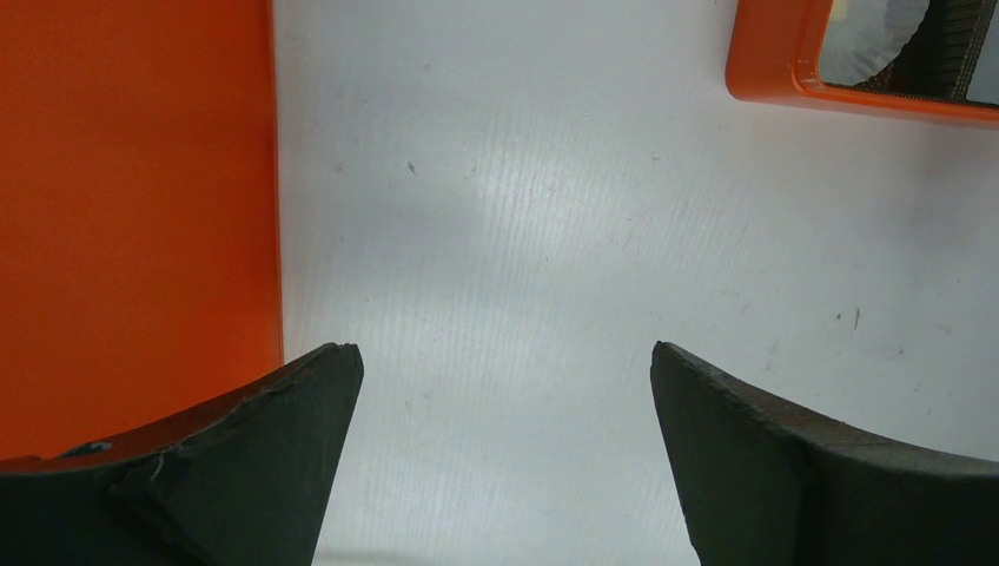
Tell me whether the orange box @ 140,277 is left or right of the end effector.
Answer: Left.
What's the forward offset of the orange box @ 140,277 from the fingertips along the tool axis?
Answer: 7 centimeters.
